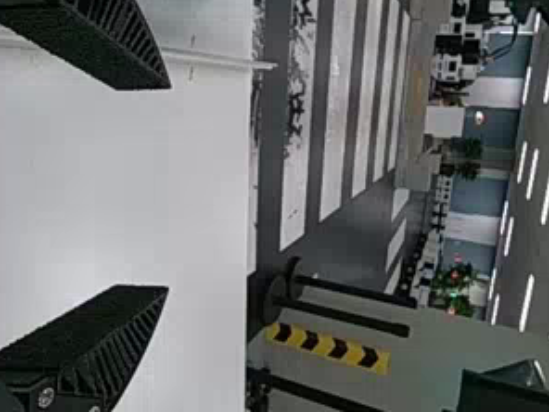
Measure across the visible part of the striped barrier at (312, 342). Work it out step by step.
Real size ≈ 79.4 cm
Edge pixels: (267, 329), (388, 364)
Apparent size = √((388 - 267)² + (364 - 329)²) = 126 px
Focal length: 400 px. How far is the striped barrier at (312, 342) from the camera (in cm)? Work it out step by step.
Distance from the camera = focal length × real size / apparent size = 400 × 79.4 / 126 = 252.1 cm
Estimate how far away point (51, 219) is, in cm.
33.8
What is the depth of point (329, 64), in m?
3.024
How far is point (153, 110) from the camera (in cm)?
42.8
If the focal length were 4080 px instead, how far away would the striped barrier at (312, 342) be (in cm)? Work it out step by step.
Distance from the camera = focal length × real size / apparent size = 4080 × 79.4 / 126 = 2571.0 cm
